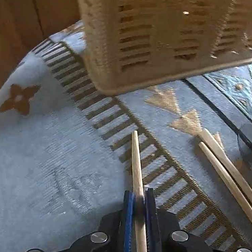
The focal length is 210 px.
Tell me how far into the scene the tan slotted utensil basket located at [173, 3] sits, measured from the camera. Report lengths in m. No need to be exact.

0.11 m.

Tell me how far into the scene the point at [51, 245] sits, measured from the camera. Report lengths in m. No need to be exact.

0.11 m.

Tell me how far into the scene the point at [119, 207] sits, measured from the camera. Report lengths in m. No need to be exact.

0.13 m.

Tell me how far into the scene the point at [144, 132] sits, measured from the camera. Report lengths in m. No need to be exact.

0.15 m.

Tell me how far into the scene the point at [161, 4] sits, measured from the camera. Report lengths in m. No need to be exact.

0.11 m.

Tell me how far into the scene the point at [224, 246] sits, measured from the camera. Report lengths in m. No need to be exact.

0.11 m.

